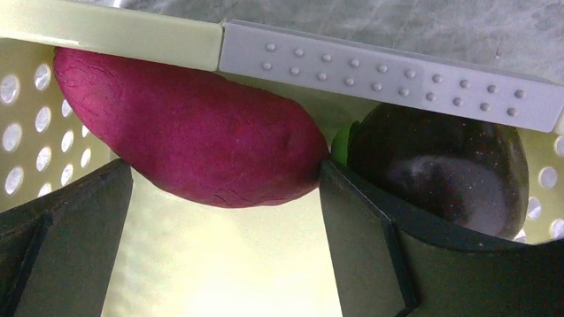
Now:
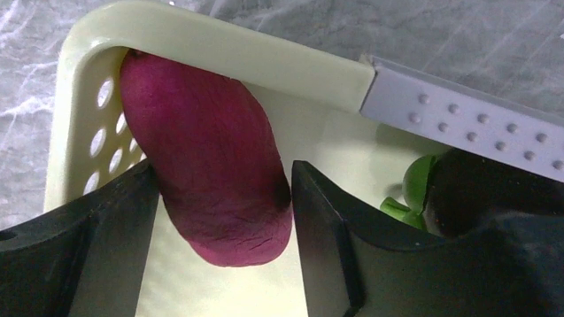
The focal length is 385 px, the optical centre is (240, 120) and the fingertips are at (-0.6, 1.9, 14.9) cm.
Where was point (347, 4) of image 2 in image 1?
out of view
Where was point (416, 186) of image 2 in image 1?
[342, 139]
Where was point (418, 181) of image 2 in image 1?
[343, 136]
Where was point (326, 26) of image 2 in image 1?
[220, 4]
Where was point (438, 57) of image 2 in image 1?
[330, 18]
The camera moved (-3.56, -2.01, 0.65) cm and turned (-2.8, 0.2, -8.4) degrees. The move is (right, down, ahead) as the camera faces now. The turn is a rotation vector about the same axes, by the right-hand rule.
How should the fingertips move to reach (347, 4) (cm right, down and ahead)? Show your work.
Same point in image 1: out of view, so can't triangulate
Depth ~ 15.0 cm
Right of the camera = (x - centre x) * depth / focal length = (347 - 240) * 15.0 / 385 = 4.2 cm
Down from the camera = (y - centre y) * depth / focal length = (4 - 120) * 15.0 / 385 = -4.5 cm
From the fingertips = (right, down, depth) - fingertips = (4.2, -4.5, 15.0) - (-0.6, 1.9, 14.9) = (4.8, -6.4, 0.1) cm
Between the fingers? no
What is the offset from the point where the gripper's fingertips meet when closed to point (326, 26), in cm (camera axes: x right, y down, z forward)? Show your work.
Same point in image 1: (220, 4)
Lens distortion: small
Without the rotation = (220, 4) rotated by (2.8, -0.2, 8.4) degrees = (237, -19)
Shift in x = 237 - 326 = -89 px
Pixels from centre = 237 - 240 = -3 px
Depth = (focal length * move right - pixels from centre * move ahead) / shift = (385 * (-3.56) - (-3) * 0.65) / (-89) = (-1370.6 - (-1.95)) / (-89) = -1368.65 / (-89) = 15.4 cm
Right of the camera = (x - centre x) * depth / focal length = (326 - 240) * 15.4 / 385 = 3.4 cm
Down from the camera = (y - centre y) * depth / focal length = (26 - 120) * 15.4 / 385 = -3.8 cm
From the fingertips = (right, down, depth) - fingertips = (3.4, -3.8, 15.4) - (-0.6, 1.9, 14.9) = (4.0, -5.7, 0.5) cm
Between the fingers? no
